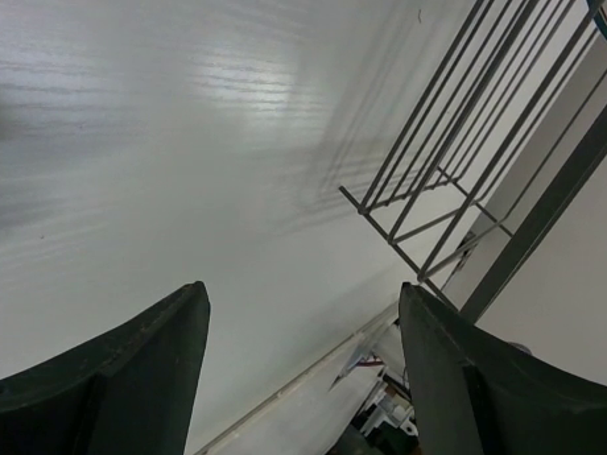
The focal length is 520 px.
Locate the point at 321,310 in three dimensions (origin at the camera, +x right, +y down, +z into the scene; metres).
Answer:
(0.016, 0.075, 0.465)

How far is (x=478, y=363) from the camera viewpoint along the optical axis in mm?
84

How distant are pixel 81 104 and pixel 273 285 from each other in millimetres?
210

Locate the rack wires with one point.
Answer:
[491,137]

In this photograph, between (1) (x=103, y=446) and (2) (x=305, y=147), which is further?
(2) (x=305, y=147)

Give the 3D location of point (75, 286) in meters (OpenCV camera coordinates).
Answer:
(-0.083, 0.022, 0.191)

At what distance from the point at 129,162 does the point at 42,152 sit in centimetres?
3.2

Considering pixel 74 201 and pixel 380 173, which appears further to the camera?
pixel 380 173

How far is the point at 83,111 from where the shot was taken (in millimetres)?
147

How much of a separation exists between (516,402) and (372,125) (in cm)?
25.7

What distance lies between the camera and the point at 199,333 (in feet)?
0.46

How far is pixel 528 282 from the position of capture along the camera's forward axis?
3.602 feet

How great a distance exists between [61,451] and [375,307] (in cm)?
59.5

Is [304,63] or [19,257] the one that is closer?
[19,257]

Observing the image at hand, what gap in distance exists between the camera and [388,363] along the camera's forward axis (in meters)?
0.77

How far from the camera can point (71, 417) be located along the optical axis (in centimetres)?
7.1

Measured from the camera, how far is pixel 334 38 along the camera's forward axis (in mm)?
220

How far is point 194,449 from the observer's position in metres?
0.43
